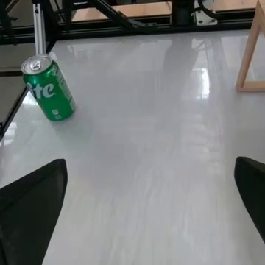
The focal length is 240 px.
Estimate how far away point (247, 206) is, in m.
0.098
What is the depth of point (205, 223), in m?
0.334
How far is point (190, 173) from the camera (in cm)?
38.7
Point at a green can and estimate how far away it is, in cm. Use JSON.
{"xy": [48, 90], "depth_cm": 42.4}
